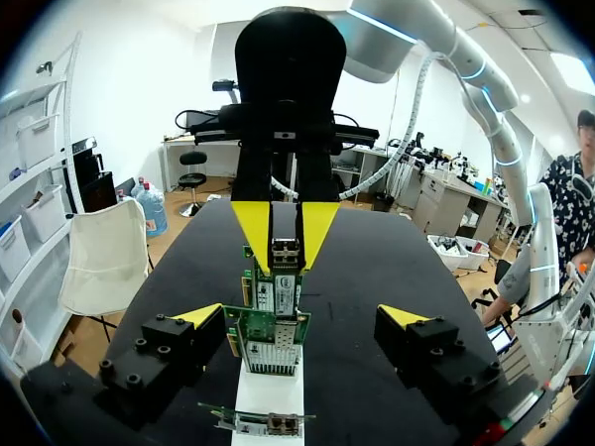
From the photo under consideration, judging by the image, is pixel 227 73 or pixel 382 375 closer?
pixel 382 375

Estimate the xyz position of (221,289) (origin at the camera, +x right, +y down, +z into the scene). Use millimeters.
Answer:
(-132, 115, 331)

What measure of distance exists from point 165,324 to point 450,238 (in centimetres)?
226.5

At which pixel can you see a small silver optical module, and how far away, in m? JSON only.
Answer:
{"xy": [285, 253], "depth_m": 0.136}

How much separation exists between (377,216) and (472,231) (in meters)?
2.076

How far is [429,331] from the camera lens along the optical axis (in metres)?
0.059

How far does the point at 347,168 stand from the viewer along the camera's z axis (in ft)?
8.483

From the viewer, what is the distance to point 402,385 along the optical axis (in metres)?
0.196

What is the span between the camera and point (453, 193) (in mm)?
1514

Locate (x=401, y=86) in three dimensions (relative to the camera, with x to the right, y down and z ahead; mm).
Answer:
(1506, -2024, 2305)

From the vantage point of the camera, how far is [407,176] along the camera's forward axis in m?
2.235

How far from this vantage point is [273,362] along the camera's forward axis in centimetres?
17.3

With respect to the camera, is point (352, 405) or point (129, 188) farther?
point (129, 188)

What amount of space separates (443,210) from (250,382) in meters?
2.027

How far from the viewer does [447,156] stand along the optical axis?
1785 millimetres

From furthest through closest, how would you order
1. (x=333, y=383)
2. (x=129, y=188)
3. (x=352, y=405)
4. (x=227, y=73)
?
(x=227, y=73) → (x=129, y=188) → (x=333, y=383) → (x=352, y=405)

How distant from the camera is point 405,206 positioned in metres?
2.515

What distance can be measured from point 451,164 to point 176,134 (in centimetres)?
398.0
